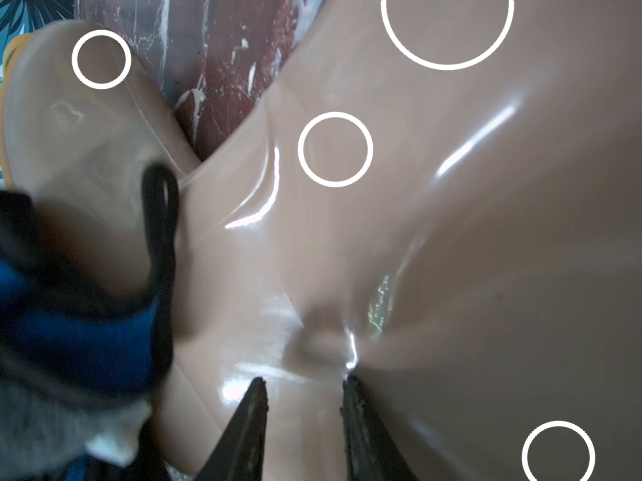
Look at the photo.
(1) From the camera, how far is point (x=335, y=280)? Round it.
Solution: Around 9 cm
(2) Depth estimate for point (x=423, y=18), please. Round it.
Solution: Around 6 cm
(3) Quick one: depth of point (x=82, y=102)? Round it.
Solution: Around 12 cm
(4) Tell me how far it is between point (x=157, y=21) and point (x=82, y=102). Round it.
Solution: Around 9 cm
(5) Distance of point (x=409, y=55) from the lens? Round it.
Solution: Around 6 cm
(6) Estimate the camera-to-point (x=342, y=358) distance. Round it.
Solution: Around 9 cm
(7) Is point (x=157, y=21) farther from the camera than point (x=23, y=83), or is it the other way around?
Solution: Point (x=157, y=21)
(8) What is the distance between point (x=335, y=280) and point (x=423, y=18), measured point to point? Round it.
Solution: Around 7 cm
